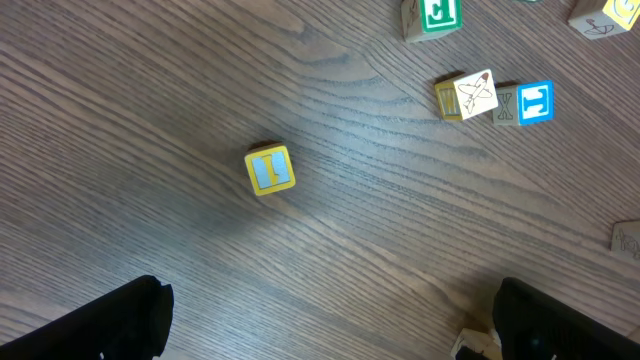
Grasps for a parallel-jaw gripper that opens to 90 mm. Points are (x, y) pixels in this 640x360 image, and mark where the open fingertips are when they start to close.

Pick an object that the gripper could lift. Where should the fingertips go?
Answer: [[440, 135], [479, 57]]

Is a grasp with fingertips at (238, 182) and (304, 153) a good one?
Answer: Yes

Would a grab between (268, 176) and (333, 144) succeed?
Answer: No

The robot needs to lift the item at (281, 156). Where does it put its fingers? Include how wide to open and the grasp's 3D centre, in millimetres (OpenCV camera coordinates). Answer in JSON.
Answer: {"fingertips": [[237, 174], [303, 156]], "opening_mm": 52, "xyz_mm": [-39, -12, 248]}

